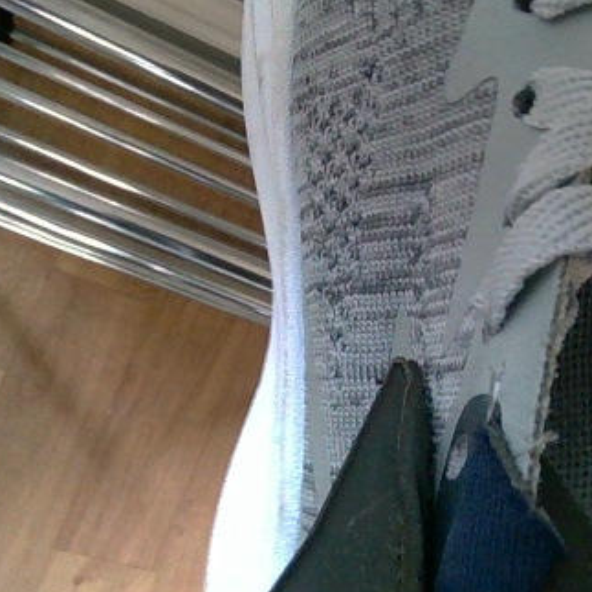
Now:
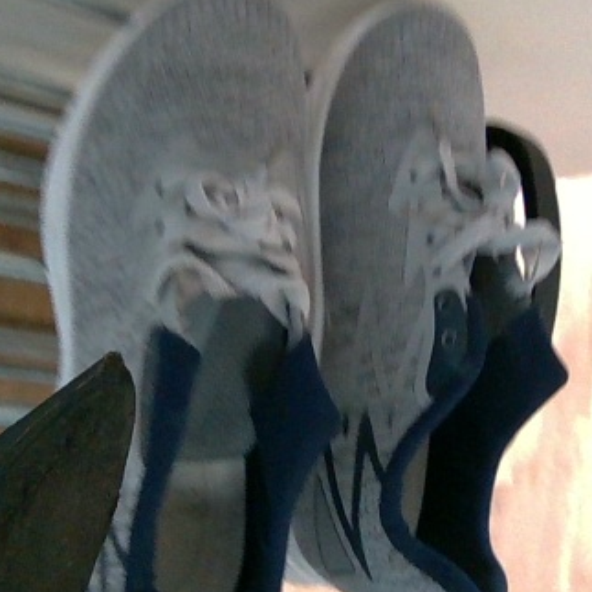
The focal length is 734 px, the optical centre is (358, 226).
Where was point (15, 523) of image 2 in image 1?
on the gripper
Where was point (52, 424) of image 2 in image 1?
on the gripper
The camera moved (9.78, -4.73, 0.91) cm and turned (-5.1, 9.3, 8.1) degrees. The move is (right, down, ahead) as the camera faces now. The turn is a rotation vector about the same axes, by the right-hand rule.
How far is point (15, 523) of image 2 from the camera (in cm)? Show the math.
Match in image 1: it moves with the camera, so can't triangulate
Depth ≈ 7.2 cm
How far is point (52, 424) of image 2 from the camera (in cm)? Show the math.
Match in image 1: it moves with the camera, so can't triangulate
Depth ≈ 8.2 cm
